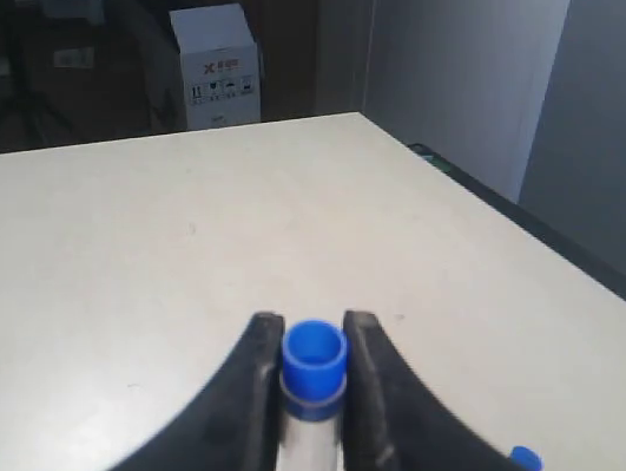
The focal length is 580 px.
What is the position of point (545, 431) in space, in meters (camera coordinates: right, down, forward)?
(0.150, 0.126, 0.387)

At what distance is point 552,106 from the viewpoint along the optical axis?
3.056ft

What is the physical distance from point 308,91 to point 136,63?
0.509 meters

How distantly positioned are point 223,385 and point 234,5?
4.901 ft

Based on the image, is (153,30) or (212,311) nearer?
(212,311)

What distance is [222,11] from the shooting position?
4.676 ft

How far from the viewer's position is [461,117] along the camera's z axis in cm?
116.7

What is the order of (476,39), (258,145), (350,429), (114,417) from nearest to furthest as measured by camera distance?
(350,429) < (114,417) < (258,145) < (476,39)

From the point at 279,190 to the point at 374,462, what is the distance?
56.0cm

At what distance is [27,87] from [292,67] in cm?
71.7

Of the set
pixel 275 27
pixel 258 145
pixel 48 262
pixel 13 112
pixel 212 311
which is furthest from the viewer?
pixel 275 27

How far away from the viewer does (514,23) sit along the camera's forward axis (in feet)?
3.191

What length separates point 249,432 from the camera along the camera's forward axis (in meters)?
0.076

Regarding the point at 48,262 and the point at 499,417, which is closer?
the point at 499,417

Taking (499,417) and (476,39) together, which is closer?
(499,417)

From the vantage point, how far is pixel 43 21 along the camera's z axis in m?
1.662

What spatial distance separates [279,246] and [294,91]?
127.7 centimetres

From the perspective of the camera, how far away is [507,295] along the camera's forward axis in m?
0.503

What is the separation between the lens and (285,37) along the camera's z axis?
64.60 inches

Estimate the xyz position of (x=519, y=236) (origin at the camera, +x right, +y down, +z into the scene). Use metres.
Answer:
(0.207, 0.001, 0.584)

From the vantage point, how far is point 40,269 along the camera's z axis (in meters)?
0.493

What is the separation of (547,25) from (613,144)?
222 mm

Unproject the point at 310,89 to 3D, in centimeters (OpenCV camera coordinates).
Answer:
(-0.7, -45.2, 177.2)
